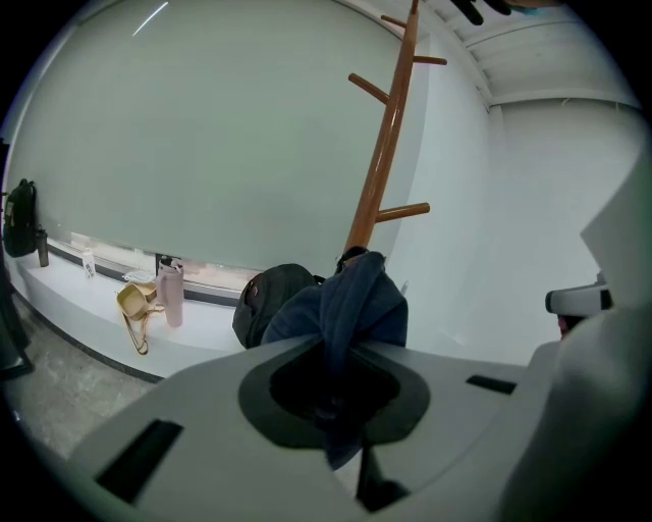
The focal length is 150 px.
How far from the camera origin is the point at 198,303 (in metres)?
0.567

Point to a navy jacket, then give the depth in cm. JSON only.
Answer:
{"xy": [351, 305], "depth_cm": 9.4}

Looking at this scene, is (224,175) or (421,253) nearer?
(224,175)

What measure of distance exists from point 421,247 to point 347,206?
0.407m

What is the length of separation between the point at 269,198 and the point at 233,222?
166 mm

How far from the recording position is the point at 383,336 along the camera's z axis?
0.318ft

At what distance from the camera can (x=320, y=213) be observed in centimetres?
64.6

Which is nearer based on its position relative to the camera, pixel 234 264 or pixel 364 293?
pixel 364 293

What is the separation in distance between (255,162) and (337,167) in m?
0.339

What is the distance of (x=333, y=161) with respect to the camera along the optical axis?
592mm

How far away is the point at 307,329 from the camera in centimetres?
10.3

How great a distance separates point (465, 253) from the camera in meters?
0.587

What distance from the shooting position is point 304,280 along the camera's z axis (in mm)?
520

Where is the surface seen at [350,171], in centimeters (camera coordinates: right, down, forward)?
(11.0, -40.8, 63.6)

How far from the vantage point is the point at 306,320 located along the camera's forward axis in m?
0.105

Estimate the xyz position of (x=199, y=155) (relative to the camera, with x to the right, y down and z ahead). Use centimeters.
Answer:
(-45.8, -38.1, 39.0)

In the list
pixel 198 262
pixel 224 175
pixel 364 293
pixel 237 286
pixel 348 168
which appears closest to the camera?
pixel 364 293

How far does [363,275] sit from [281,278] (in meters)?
0.404
